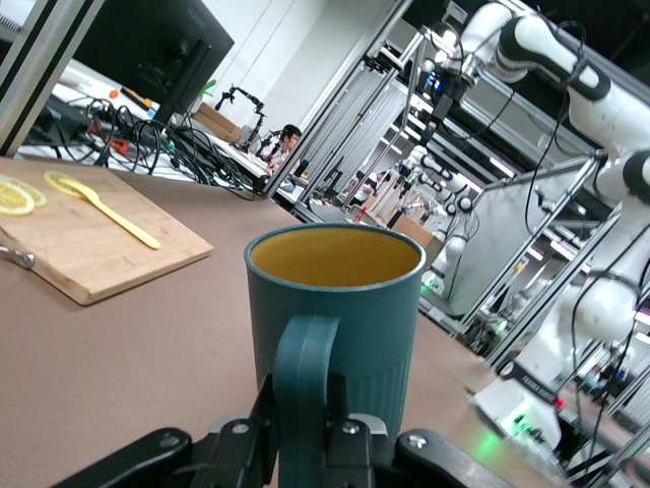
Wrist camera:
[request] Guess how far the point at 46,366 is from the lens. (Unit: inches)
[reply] About 11.7 inches from the camera.
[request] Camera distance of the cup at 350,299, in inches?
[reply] About 5.3 inches.
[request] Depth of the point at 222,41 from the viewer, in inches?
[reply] Around 49.2 inches.
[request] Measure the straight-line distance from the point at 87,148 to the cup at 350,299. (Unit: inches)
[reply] Roughly 32.0 inches in a straight line.
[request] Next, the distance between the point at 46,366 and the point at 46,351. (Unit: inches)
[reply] About 0.7 inches, straight-line.
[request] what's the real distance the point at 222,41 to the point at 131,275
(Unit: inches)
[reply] The distance is about 42.0 inches.
